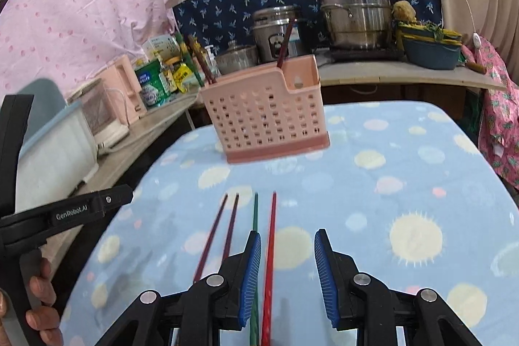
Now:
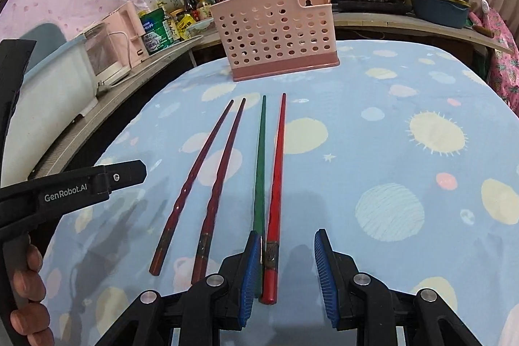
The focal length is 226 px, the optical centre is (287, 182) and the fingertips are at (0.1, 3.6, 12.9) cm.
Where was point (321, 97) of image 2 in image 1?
[309, 198]
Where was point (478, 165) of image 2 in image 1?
[451, 267]
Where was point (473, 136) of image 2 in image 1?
[452, 234]
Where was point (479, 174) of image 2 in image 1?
[450, 278]
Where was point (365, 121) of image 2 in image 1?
[348, 231]
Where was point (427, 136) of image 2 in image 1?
[405, 245]
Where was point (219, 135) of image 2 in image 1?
[217, 239]
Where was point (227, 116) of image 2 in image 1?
[222, 215]
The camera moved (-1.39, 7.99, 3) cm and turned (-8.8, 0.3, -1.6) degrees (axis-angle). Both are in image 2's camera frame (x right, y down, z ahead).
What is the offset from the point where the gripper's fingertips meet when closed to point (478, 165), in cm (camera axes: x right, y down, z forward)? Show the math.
In image 1: (451, 267)
Lens distortion: too large to triangulate
Depth ≈ 14.6 cm
Right of the camera ≈ 17.0 cm
Down from the camera ≈ -1.5 cm
From the fingertips = (right, down, depth) − fingertips = (17.0, -1.5, 14.6) − (0.1, 3.6, 12.9) = (16.9, -5.1, 1.7) cm
Between the fingers? no
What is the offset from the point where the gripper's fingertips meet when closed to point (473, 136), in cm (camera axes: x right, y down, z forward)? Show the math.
In image 1: (452, 234)
Lens distortion: too large to triangulate
Depth ≈ 16.8 cm
Right of the camera ≈ 19.1 cm
Down from the camera ≈ -4.7 cm
From the fingertips = (right, down, depth) − fingertips = (19.1, -4.7, 16.8) − (0.1, 3.6, 12.9) = (19.0, -8.3, 3.9) cm
Between the fingers? no
